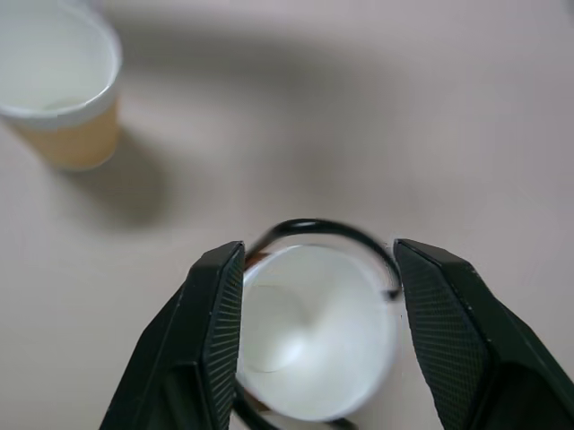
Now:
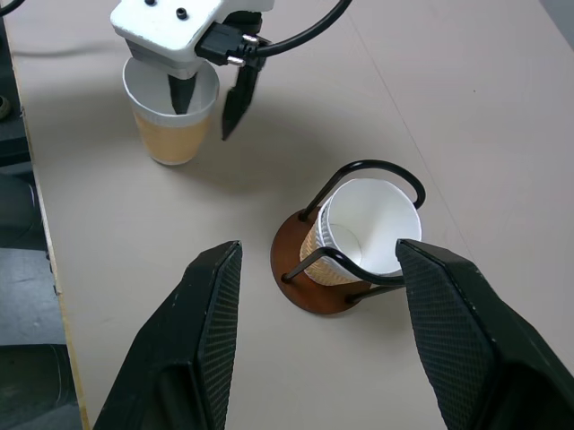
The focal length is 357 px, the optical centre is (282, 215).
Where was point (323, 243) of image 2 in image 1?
hidden
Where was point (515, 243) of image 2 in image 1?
hidden
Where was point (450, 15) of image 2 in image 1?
[470, 34]
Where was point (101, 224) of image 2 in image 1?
out of view
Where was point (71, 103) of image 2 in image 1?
out of view
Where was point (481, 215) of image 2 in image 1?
hidden
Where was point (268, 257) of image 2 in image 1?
hidden
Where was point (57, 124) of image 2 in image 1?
out of view
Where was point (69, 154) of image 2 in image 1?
out of view
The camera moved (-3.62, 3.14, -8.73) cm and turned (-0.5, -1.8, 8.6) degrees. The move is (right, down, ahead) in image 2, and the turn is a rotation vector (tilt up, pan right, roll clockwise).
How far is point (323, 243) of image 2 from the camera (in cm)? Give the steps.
In image 1: hidden, so can't triangulate
Depth by eye ≈ 24.7 cm
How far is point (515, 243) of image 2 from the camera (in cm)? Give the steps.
In image 1: hidden, so can't triangulate
Depth by eye ≈ 41.1 cm
